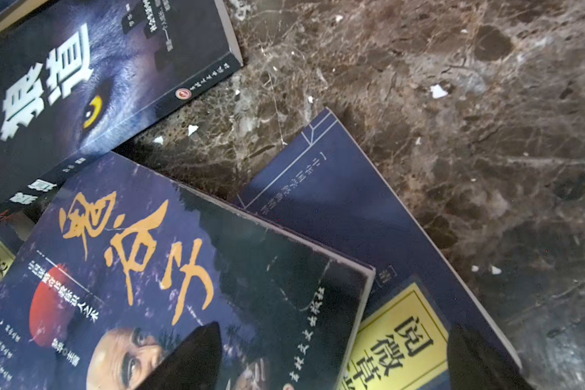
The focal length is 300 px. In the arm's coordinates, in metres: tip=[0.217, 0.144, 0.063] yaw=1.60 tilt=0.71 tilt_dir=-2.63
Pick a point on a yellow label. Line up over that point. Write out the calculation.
Yellow label: at (394, 353)
Going straight down, the gripper lands at: (351, 316)
Error right in the image ≈ 0.015 m
Error up in the image ≈ -0.014 m
Image right, in the arm's axes = (cos(yaw), sin(yaw)) = (cos(1.60), sin(1.60)) = (-0.029, 1.000)
Image up, in the arm's axes = (-sin(yaw), cos(yaw)) = (-1.000, -0.029)
Move = error right * image right + error up * image up = 0.015 * (-0.029, 1.000) + (-0.014) * (-1.000, -0.029) = (0.014, 0.015) m
Goal = tip + move = (0.217, 0.144) + (0.014, 0.015) = (0.231, 0.159) m
Distance to move = sqrt(0.014^2 + 0.015^2) = 0.021 m
Lined up before moving (within 0.02 m)? 0.021 >= 0.02, so no
